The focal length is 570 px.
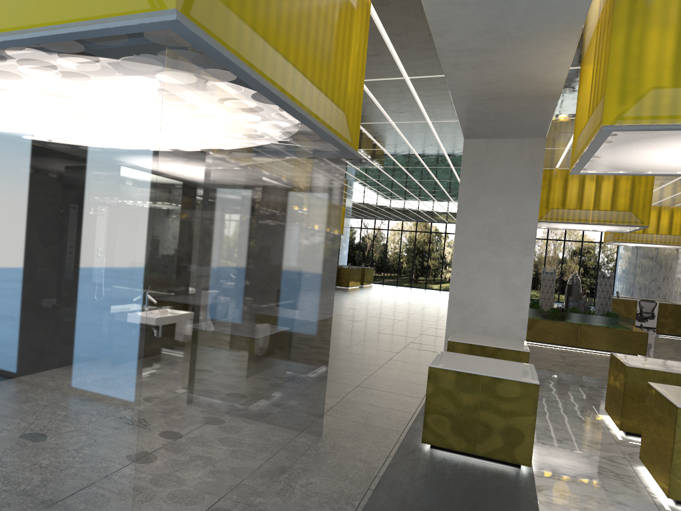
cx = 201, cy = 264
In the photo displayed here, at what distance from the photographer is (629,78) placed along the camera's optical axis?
609 centimetres

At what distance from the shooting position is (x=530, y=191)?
1229 cm

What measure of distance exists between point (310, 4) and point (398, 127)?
998 centimetres

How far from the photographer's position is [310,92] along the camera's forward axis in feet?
19.0

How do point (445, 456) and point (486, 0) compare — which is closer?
point (486, 0)

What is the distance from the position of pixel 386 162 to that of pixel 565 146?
5872mm

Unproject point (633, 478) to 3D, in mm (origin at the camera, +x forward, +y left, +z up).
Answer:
(7208, -5462, -2724)

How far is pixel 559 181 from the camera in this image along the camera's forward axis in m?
18.7

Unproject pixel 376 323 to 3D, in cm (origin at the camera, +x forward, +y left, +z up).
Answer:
(2172, -666, -225)

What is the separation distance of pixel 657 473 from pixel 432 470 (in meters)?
2.69

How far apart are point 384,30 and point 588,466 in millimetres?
6724

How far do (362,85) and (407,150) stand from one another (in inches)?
426

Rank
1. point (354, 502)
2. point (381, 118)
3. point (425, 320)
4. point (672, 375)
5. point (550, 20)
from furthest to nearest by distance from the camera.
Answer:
point (425, 320) → point (381, 118) → point (672, 375) → point (550, 20) → point (354, 502)

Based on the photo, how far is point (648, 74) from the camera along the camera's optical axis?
6011 mm

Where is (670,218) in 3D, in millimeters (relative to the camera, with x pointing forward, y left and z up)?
(25936, -21398, 2082)

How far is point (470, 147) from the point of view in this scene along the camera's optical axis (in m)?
12.8

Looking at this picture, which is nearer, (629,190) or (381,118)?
(381,118)

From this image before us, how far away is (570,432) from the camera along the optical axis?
29.7 ft

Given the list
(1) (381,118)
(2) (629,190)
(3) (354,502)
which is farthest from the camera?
(2) (629,190)

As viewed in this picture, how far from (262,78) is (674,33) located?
4700 mm

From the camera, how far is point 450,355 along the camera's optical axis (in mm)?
8515

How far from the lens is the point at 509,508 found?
6033mm

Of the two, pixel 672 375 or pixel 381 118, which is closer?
pixel 672 375
